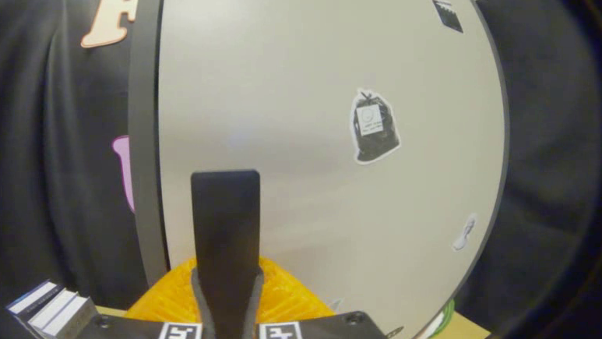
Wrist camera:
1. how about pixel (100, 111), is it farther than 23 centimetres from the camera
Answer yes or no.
yes
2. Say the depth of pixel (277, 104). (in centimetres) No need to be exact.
About 14 centimetres.
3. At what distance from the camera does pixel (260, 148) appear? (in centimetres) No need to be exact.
About 14 centimetres.
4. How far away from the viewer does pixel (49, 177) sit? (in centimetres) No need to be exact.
That's 45 centimetres.
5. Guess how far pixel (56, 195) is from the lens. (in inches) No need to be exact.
That's 18 inches.
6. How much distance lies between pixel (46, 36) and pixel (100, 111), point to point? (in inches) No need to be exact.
It comes to 16 inches.
